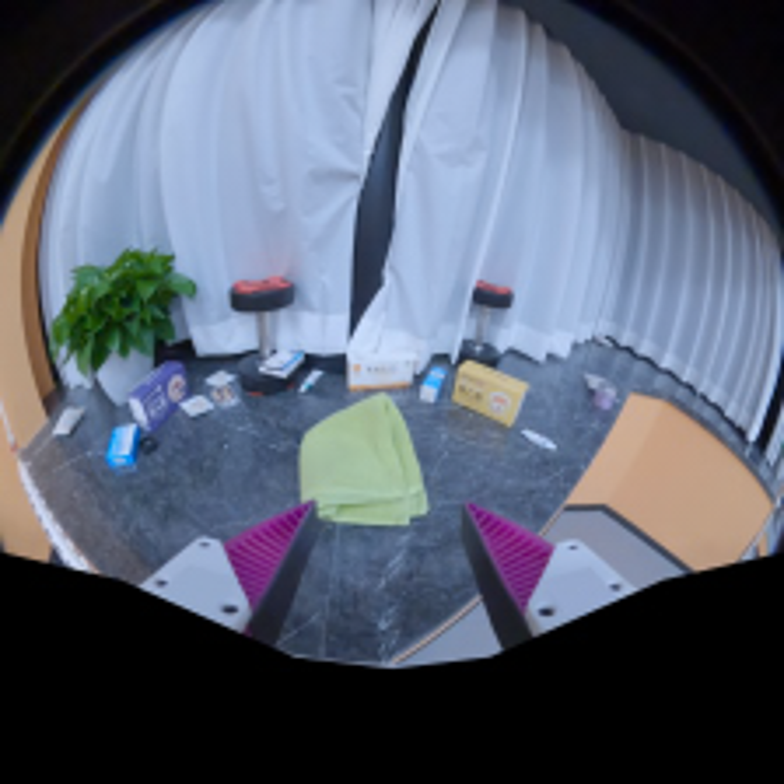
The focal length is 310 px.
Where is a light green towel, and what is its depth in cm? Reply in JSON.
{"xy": [362, 463], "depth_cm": 48.1}
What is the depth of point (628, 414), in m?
1.193
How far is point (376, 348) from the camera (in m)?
0.805
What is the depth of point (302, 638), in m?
0.271
